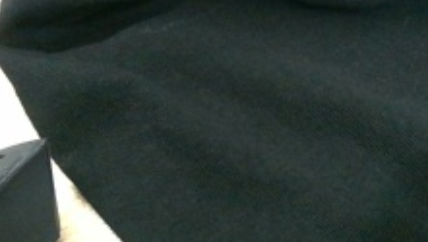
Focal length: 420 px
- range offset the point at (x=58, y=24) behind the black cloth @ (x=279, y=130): 0.025 m
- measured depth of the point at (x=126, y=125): 0.105 m
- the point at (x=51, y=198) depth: 0.089 m
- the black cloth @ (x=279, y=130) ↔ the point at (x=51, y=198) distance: 0.053 m
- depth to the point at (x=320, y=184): 0.091 m
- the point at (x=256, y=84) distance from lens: 0.104 m
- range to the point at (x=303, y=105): 0.100 m
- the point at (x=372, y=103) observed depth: 0.096 m
